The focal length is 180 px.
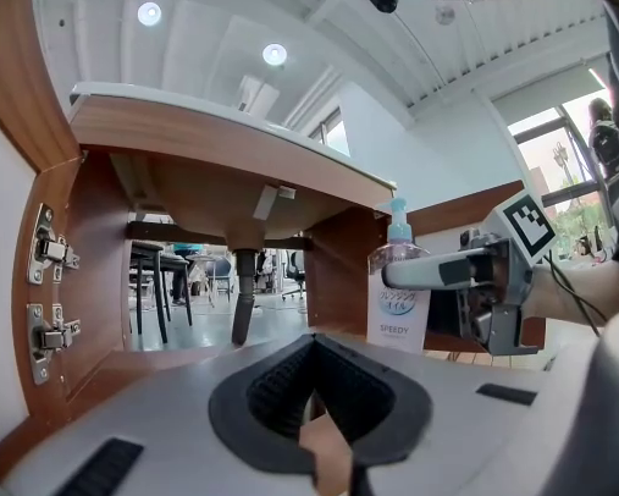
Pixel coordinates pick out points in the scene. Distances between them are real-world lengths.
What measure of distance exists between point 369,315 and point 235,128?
277 mm

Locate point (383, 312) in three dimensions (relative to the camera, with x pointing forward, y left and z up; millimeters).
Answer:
(177, -77, -66)

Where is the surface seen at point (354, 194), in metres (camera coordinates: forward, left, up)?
(0.316, -0.081, 0.095)

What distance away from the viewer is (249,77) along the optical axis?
3.27m

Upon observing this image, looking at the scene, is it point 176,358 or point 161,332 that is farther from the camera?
point 161,332

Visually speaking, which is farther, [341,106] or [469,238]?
[341,106]

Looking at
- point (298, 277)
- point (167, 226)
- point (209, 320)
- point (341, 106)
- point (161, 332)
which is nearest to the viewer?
point (167, 226)

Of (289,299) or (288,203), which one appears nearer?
(288,203)

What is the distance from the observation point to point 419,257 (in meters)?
0.17

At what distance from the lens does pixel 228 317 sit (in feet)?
4.59

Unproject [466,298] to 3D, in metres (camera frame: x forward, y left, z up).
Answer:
(0.170, -0.181, -0.060)

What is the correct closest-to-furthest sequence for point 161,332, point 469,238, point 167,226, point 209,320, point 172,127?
point 172,127
point 469,238
point 167,226
point 161,332
point 209,320

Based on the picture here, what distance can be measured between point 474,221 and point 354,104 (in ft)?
12.98

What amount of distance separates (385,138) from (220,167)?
315.6 cm

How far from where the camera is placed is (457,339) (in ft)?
0.84

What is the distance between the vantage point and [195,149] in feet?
0.55

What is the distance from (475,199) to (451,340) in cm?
25.7

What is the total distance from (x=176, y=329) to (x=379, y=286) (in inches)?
47.14

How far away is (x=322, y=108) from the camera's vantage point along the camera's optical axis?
12.636 ft

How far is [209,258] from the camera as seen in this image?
2.25m

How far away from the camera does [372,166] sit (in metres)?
2.73

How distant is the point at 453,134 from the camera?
1732 millimetres

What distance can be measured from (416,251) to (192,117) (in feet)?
0.97
